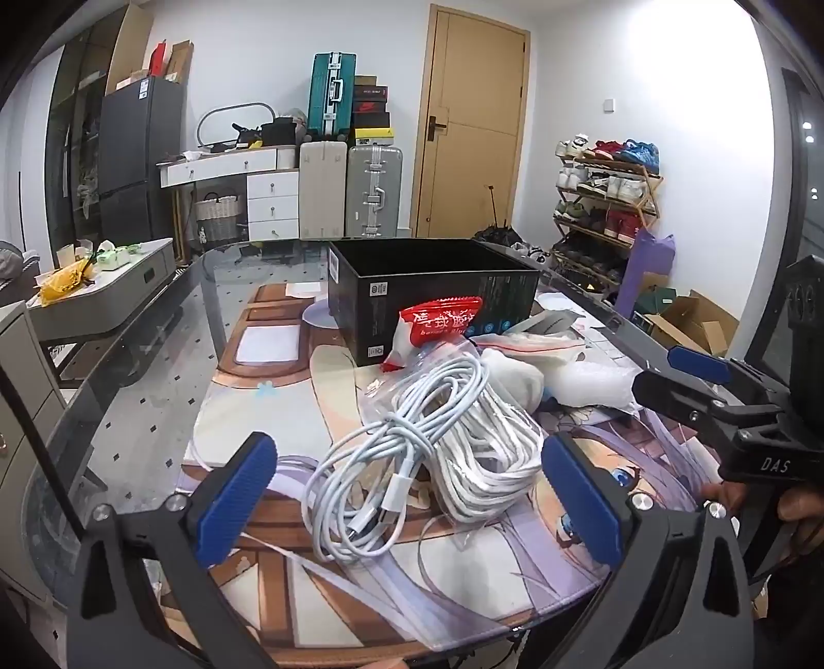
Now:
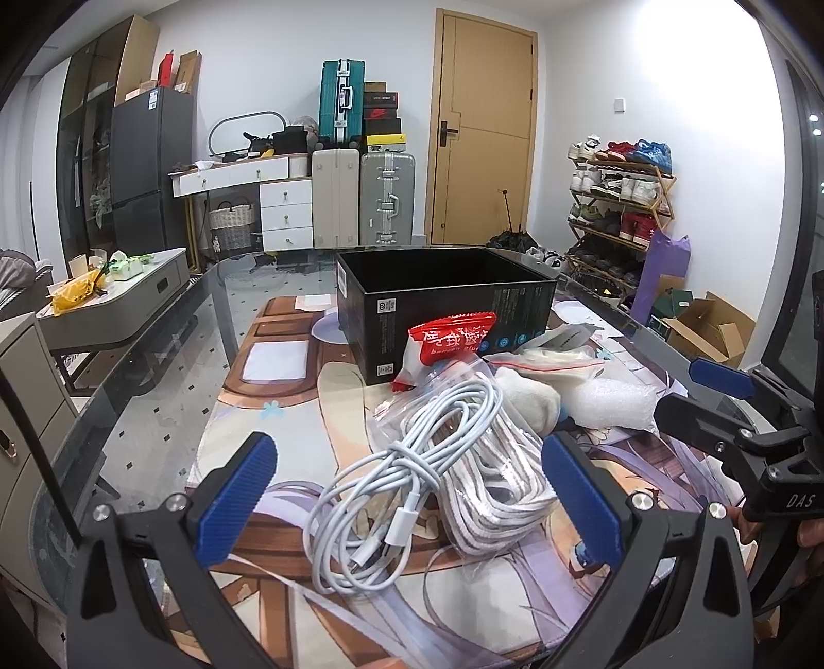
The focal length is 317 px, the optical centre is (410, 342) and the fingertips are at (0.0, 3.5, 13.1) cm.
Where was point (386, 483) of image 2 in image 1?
[382, 450]
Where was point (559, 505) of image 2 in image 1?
[544, 479]
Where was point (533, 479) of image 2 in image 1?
[520, 449]
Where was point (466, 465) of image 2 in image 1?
[456, 437]
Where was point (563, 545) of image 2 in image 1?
[550, 515]
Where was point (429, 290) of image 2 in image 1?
[419, 275]
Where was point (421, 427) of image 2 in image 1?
[412, 401]
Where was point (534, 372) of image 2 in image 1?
[518, 353]
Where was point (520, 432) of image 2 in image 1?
[507, 405]
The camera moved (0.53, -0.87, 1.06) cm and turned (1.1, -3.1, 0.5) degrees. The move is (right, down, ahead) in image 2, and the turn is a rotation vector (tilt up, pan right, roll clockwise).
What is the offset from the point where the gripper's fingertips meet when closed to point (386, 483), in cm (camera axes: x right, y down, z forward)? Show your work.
Match in image 1: (382, 450)
Lens distortion: too large to triangulate
Depth: about 12.2 cm
Right of the camera: about -1.0 cm
Down from the camera: about 5.8 cm
Offset = (right, down, depth) - fingertips = (-1.0, 5.8, 12.2) - (0.0, 3.5, 13.1) = (-1.0, 2.3, -0.9) cm
Would the fingertips close on that exact spot? no
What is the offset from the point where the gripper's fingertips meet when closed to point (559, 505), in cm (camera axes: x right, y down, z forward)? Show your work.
Match in image 1: (544, 479)
Lens distortion: too large to triangulate
Depth: about 14.8 cm
Right of the camera: about 8.4 cm
Down from the camera: about 9.3 cm
Offset = (right, down, depth) - fingertips = (8.4, 9.3, 14.8) - (0.0, 3.5, 13.1) = (8.4, 5.8, 1.7) cm
Would the fingertips close on that exact spot? no
